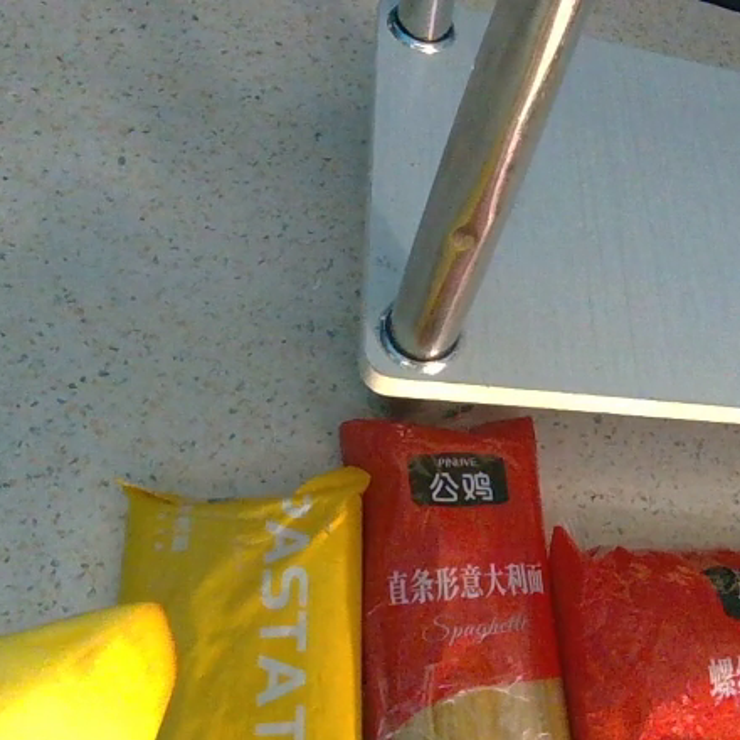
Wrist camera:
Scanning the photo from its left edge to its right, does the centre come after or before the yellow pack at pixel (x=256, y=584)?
After.

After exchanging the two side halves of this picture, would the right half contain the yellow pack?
Yes.

